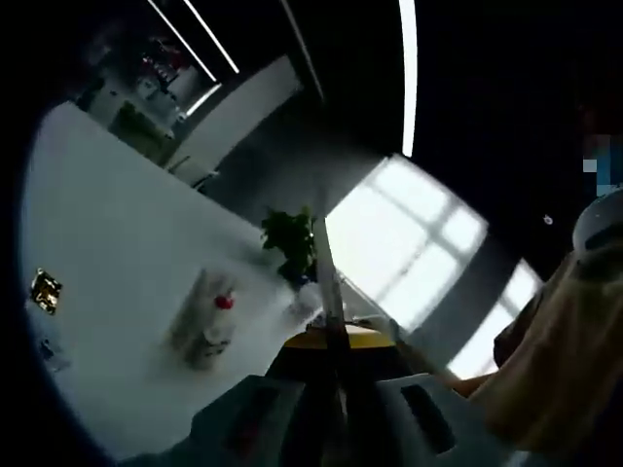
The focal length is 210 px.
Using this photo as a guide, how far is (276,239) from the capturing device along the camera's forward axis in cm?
102.1

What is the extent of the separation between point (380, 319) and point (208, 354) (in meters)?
0.285

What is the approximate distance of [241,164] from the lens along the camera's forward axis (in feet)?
9.808

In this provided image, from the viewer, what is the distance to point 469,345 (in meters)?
1.859

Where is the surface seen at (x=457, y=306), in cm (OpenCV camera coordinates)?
(152.0, 82.5, 207.1)

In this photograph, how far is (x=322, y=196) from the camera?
2.765 metres

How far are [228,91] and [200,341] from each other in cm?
287.8

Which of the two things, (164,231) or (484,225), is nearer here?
(164,231)

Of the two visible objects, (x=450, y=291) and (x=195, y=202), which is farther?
(x=450, y=291)

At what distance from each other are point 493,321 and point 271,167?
151.16 inches

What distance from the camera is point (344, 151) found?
289.4cm

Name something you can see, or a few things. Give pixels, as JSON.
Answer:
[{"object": "thin flat sheet", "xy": [329, 292]}]

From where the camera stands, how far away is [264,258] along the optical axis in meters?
1.169

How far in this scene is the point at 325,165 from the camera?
9.408 ft

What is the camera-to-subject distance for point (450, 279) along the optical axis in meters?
2.197

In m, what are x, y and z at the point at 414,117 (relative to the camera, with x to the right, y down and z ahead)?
(0.927, -1.371, 1.891)

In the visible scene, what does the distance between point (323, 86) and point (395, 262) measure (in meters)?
2.859

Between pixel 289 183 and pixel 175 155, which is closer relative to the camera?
pixel 175 155
